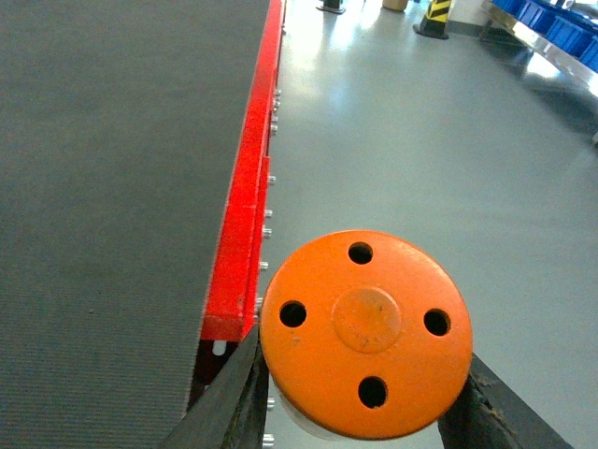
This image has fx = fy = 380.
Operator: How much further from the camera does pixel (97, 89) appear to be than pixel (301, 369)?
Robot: 44.1 centimeters
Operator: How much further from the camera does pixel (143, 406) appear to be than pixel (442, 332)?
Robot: 16.2 centimeters
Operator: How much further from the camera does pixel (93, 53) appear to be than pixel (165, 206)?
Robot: 22.0 centimeters
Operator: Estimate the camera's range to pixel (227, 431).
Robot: 6.2 centimeters
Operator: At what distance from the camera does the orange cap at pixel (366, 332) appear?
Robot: 7.1 centimeters
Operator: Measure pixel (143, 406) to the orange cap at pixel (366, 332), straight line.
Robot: 22.1 centimeters
